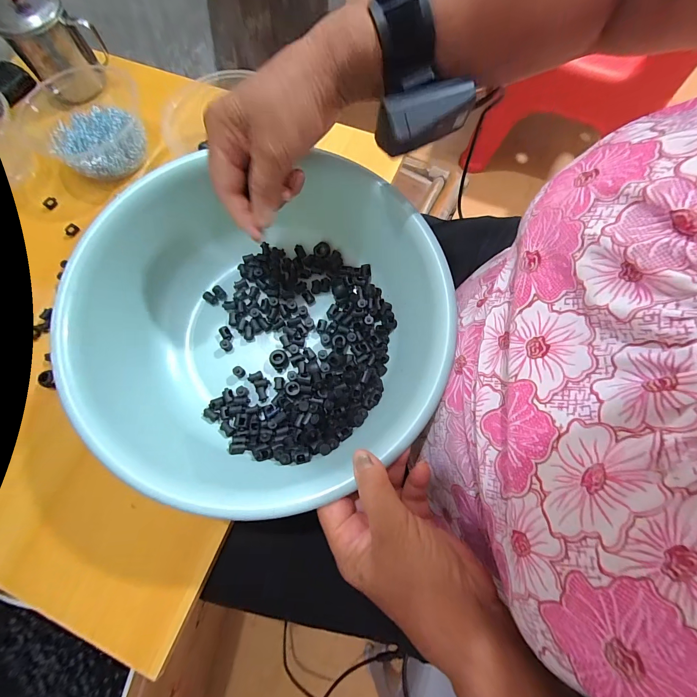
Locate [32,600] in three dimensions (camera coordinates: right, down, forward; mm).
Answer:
(-276, 220, 296)

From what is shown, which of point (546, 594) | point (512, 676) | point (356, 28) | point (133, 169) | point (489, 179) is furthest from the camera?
point (489, 179)

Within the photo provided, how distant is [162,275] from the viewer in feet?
1.093

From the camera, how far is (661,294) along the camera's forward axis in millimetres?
139

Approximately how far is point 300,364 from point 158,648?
265 mm

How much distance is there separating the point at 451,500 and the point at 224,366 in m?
0.241

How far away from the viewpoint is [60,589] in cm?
29.2

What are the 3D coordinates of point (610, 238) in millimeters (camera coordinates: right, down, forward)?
(119, -50, 154)

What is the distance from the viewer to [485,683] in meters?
0.160

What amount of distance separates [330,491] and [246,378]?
6.11 inches

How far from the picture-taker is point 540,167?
1.083 m

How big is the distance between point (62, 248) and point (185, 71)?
29.03 inches

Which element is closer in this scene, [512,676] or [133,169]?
[512,676]

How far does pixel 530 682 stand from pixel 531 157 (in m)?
1.270

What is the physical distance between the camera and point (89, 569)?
0.298 meters

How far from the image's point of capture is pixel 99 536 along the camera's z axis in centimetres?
31.1

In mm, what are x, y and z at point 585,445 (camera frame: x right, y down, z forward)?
(104, 42, 149)

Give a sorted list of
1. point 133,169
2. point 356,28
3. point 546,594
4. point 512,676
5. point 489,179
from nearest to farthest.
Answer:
1. point 546,594
2. point 512,676
3. point 356,28
4. point 133,169
5. point 489,179

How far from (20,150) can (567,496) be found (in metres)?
0.677

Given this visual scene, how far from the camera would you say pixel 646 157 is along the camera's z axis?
0.528ft

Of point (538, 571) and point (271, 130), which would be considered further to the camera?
point (271, 130)

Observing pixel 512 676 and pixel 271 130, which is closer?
pixel 512 676

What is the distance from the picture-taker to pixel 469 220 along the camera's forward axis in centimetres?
41.0
